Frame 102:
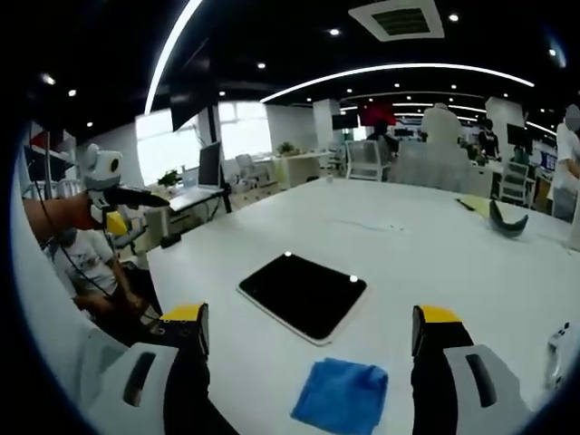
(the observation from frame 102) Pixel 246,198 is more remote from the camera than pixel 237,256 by 3.62 m.
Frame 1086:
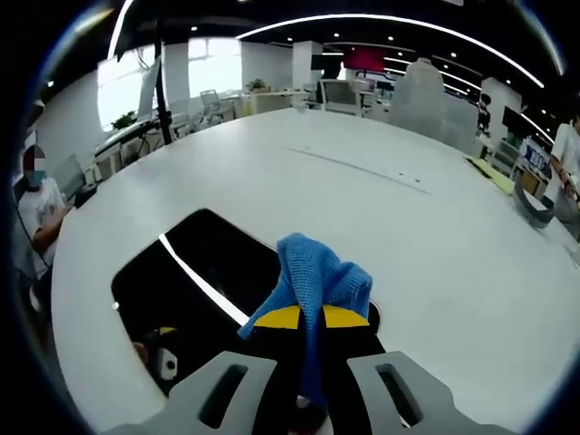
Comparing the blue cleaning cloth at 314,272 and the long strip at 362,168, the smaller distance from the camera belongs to the blue cleaning cloth.
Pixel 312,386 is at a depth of 0.08 m.
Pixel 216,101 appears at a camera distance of 3.16 m.
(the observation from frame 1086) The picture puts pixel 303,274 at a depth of 0.11 m.
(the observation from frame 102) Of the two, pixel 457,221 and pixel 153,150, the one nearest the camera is pixel 457,221.
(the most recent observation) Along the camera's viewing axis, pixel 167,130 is 0.61 m out.
